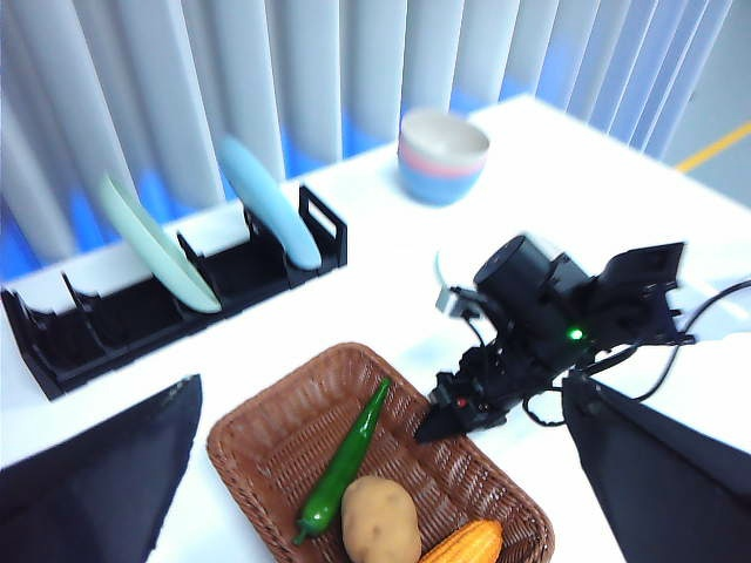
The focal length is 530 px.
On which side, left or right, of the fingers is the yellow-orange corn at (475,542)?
Easy: right.

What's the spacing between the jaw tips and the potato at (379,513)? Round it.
Close to 37 centimeters.

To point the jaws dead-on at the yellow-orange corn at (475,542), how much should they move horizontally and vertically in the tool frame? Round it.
The gripper should go 8 centimeters to the right and 31 centimeters down.

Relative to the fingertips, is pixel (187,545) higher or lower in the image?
In the image, pixel (187,545) appears lower than the fingertips.

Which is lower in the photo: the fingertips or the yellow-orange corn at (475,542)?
The yellow-orange corn at (475,542) is lower in the photo.

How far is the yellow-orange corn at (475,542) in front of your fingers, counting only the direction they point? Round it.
About 25 centimeters.

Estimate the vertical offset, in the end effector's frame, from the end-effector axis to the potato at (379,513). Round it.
The up/down offset of the potato at (379,513) from the tool axis, in the tool frame, is 27 centimeters down.

